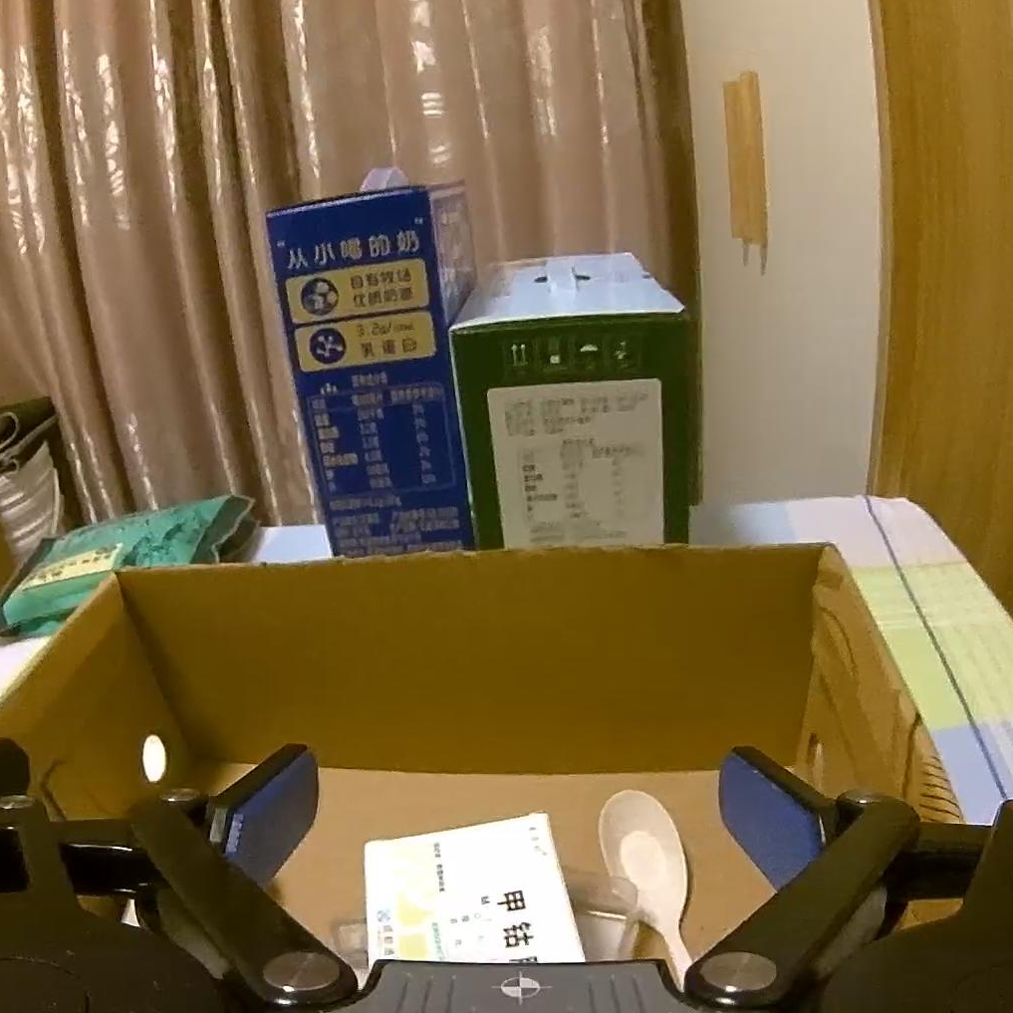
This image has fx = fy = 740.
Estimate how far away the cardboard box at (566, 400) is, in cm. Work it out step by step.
True size ≈ 12.4 cm
Endpoints: (460, 404), (695, 397)
Apparent size = √((695 - 460)² + (404 - 397)²) = 235 px
Depth = focal length · true size / apparent size = 740 · 12.4 / 235 = 39.0 cm
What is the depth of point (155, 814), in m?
0.082
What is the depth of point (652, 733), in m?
0.331
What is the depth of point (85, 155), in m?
1.072
